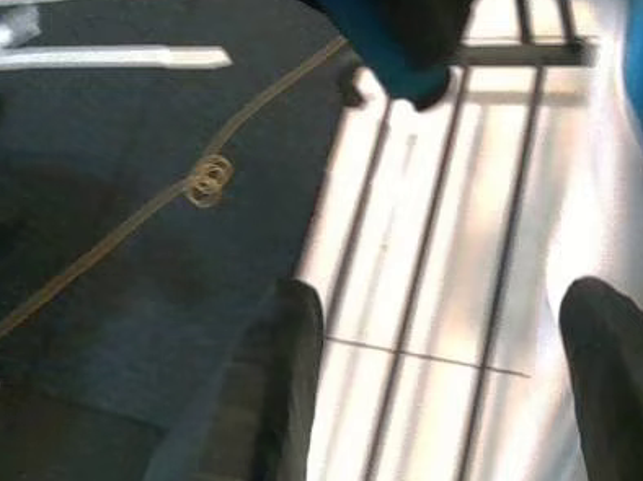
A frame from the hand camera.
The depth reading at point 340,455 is 82.9 centimetres.
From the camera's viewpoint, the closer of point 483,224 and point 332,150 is point 483,224.
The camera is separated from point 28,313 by 113.8 centimetres.
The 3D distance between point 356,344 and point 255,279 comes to 18.8 centimetres.
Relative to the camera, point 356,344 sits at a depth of 88.1 centimetres.
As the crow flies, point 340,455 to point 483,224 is 35.5 centimetres.
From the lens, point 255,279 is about 97.4 centimetres away.
